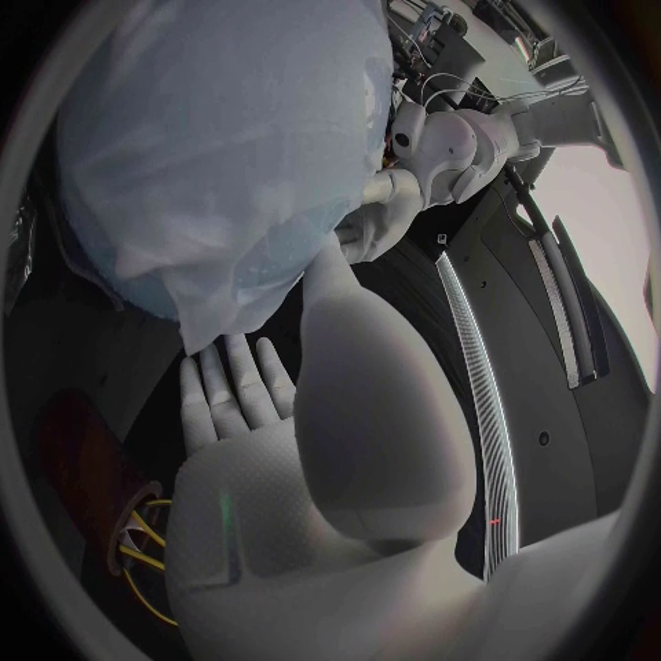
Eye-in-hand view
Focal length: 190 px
Question: Give me the range from the camera to the spot at <371, 287>. Roughly is fine.
Answer: 1113 millimetres.

